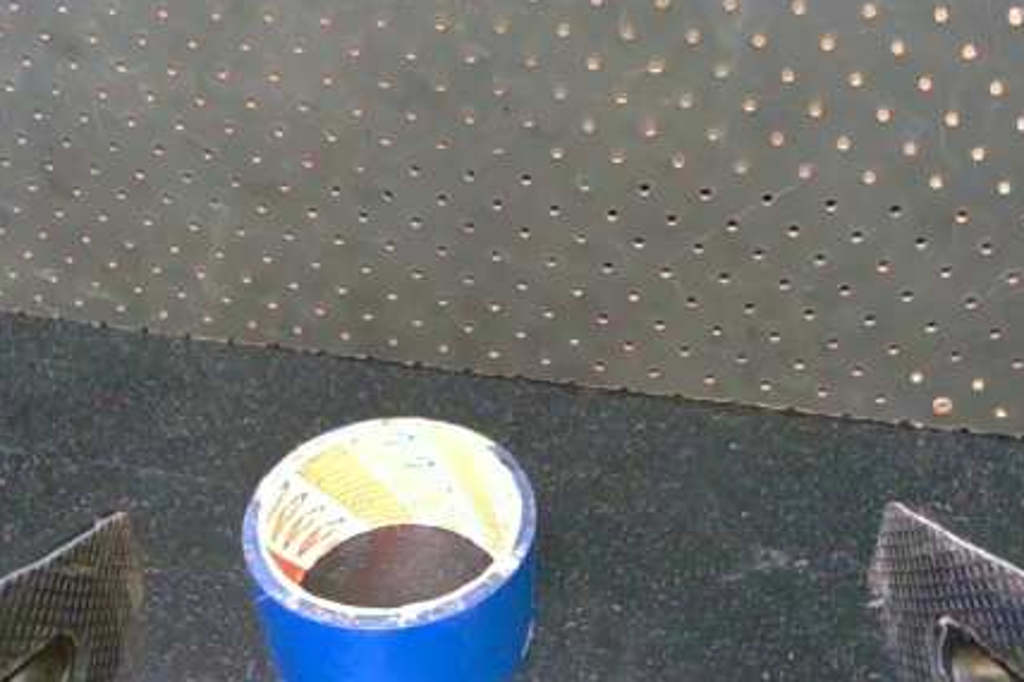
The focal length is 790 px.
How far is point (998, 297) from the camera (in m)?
0.329
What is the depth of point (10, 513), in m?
0.313
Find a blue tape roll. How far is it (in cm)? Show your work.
Position in the image: (434, 652)
Endpoints: (247, 561), (534, 561)
Apparent size = 534 - 247 = 287 px
Real size ≈ 8.7 cm
Depth = focal length · real size / apparent size = 790 · 8.7 / 287 = 23.9 cm
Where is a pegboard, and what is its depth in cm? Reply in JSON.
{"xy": [802, 142], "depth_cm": 31.8}
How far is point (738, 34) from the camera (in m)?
0.306
